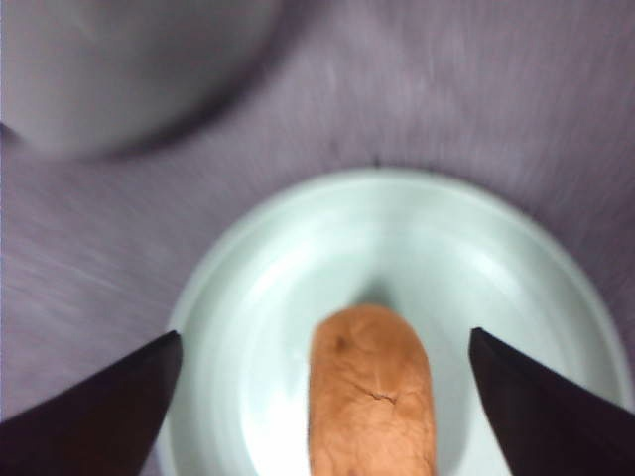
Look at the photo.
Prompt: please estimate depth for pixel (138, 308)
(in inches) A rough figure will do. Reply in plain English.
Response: Along the camera's viewing axis, pixel (138, 308) is 10 in out.

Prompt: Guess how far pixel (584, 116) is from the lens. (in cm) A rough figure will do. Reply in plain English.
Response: The camera is separated from pixel (584, 116) by 22 cm.

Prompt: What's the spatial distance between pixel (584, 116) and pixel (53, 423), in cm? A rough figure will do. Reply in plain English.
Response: The direct distance between pixel (584, 116) and pixel (53, 423) works out to 25 cm.

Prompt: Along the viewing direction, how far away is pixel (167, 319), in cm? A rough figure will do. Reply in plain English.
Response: From where the picture was taken, pixel (167, 319) is about 24 cm away.

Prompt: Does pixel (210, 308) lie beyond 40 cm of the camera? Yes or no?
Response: no

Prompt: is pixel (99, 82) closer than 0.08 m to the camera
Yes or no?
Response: no

